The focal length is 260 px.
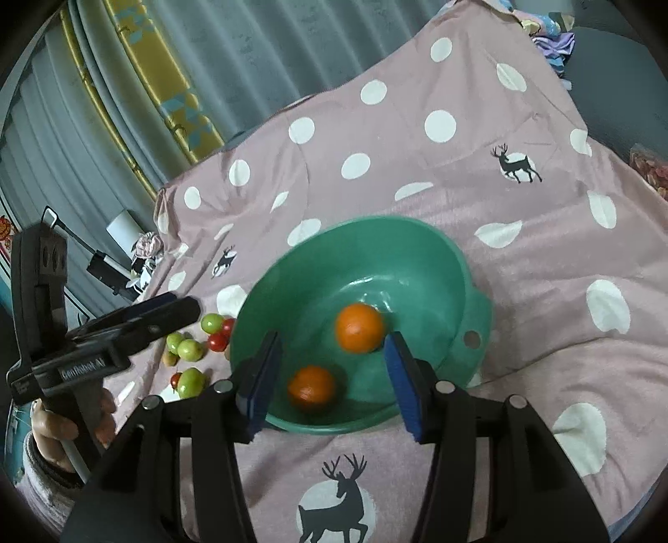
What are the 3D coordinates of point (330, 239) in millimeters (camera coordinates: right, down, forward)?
(-6, -39, 287)

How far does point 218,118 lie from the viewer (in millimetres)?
872

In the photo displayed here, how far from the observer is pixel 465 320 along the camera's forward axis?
5.30 inches

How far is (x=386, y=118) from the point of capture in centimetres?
47.7

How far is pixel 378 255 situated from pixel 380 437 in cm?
18.8

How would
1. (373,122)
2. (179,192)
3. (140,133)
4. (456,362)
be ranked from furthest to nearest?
(140,133) → (179,192) → (373,122) → (456,362)

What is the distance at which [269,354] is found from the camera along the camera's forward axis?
9.4 cm

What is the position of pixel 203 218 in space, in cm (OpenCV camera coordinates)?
(-40.3, -16.8, 69.5)

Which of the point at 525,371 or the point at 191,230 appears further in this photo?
the point at 191,230

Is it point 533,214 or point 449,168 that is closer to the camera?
point 533,214

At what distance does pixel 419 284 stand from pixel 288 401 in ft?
0.56

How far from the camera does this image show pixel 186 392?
0.27 m

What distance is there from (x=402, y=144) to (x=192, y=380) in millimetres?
556

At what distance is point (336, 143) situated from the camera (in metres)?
0.54

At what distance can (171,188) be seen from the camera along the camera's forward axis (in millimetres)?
670

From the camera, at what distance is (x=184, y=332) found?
398 millimetres

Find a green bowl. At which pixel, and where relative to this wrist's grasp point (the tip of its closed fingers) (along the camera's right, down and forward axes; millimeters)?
[442, 258], offset (96, -50, 90)

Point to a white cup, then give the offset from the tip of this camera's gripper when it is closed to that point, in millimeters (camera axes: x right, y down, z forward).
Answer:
(122, 226), offset (-1117, -284, 855)

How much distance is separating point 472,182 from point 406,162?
0.508 ft
